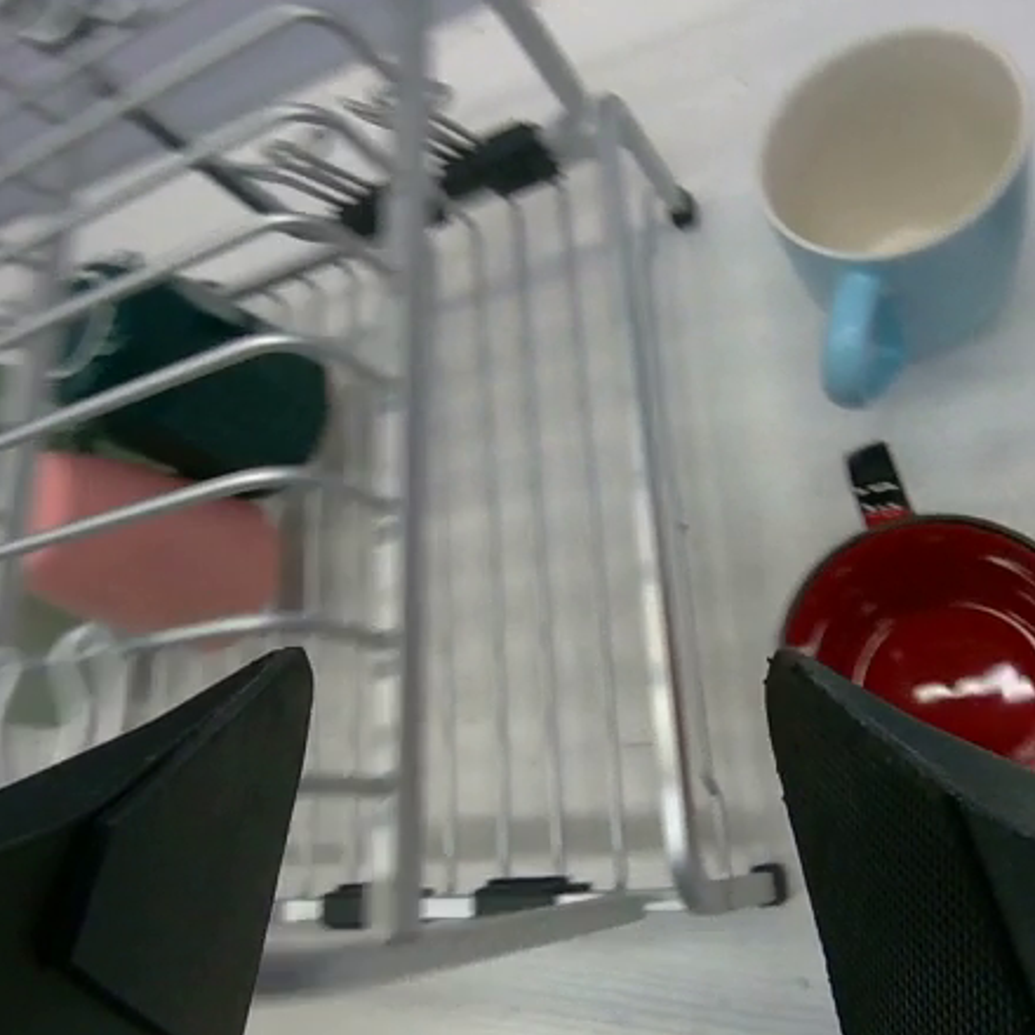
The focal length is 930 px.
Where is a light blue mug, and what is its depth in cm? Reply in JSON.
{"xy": [895, 156], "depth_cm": 30.1}
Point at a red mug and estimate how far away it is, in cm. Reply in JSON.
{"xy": [949, 615], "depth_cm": 29.7}
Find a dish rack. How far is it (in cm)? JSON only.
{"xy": [509, 749], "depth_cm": 40.6}
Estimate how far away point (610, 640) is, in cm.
39.2
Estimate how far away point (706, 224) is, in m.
0.427
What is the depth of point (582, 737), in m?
0.392
